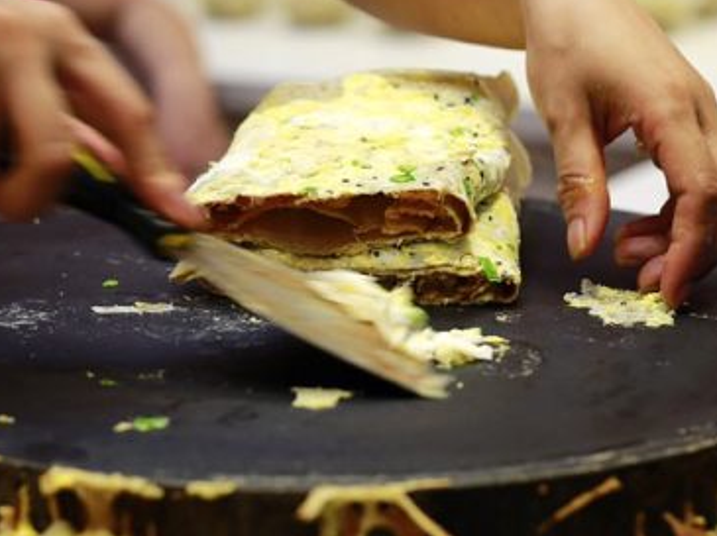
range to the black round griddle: 89 centimeters.
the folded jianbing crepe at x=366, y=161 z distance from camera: 107 centimeters.
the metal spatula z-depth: 97 centimeters.
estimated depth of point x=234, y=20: 250 centimeters.
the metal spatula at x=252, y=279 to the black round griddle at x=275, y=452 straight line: 10 centimeters.
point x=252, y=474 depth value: 87 centimeters.
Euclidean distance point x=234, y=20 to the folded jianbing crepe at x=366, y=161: 144 centimeters.
